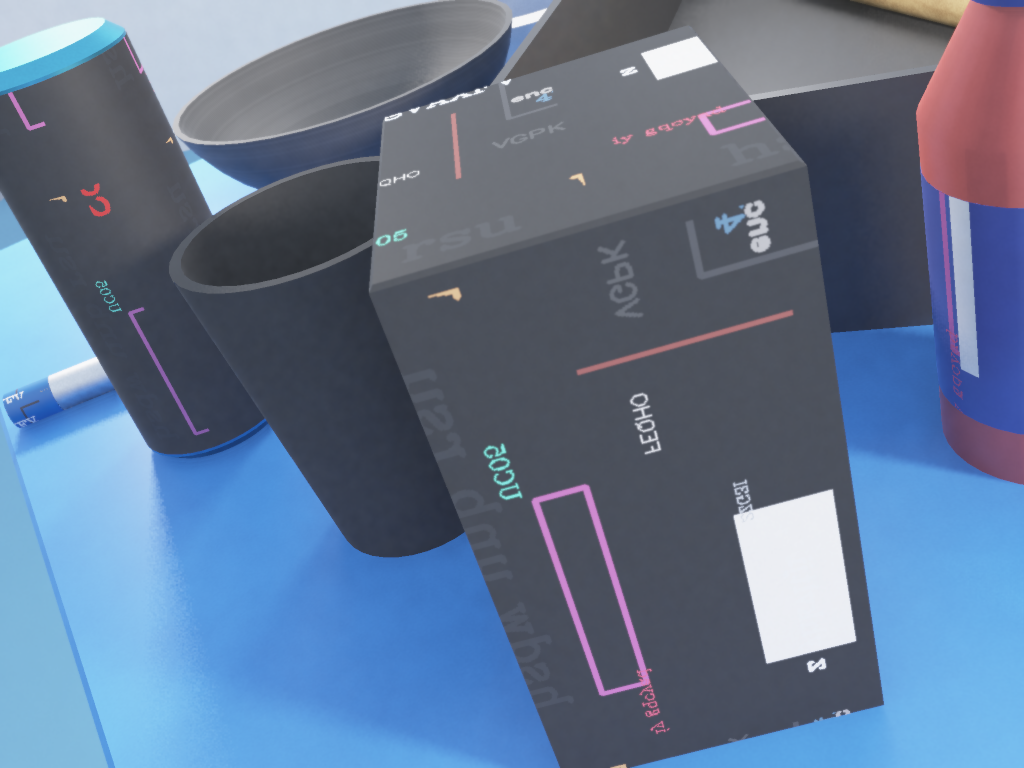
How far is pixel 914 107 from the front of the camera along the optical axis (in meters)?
0.28

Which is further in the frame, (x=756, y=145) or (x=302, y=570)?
(x=302, y=570)

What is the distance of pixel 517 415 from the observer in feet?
0.56

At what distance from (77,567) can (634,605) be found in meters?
0.21

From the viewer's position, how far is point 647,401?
17.2cm

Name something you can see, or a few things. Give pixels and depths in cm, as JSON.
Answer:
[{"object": "battery", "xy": [56, 393], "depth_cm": 41.4}, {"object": "can", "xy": [116, 228], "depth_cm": 31.7}]

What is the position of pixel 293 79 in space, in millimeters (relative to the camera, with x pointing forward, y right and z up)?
(592, -118, 165)

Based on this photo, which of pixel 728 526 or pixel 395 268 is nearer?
pixel 395 268

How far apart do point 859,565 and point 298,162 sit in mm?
342

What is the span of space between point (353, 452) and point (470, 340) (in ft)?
0.37

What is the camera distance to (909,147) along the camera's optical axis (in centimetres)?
28.4

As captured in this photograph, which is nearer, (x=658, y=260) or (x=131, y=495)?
(x=658, y=260)

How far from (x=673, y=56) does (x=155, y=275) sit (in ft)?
0.61

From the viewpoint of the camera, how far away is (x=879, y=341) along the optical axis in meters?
0.31

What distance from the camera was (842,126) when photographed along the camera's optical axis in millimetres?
286

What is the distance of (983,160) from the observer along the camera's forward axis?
213 millimetres

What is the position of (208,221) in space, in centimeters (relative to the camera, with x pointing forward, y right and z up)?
(28.2, -7.8, 4.2)

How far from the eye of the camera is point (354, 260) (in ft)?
0.78
